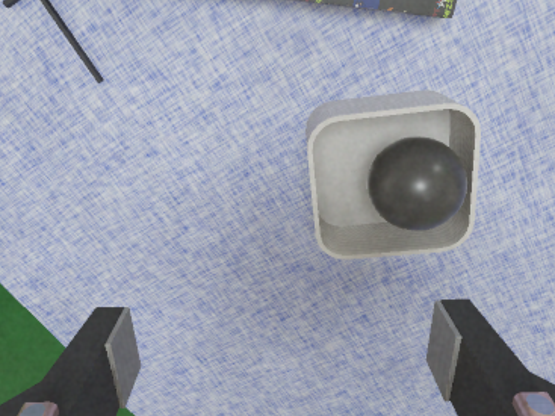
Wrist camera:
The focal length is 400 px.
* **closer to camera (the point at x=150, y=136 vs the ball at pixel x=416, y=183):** The ball at pixel x=416, y=183.
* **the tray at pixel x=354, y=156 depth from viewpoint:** 26.4 centimetres.
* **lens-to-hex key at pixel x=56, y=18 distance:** 23.2 centimetres.
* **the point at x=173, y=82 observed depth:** 25.0 centimetres.
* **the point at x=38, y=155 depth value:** 27.6 centimetres.
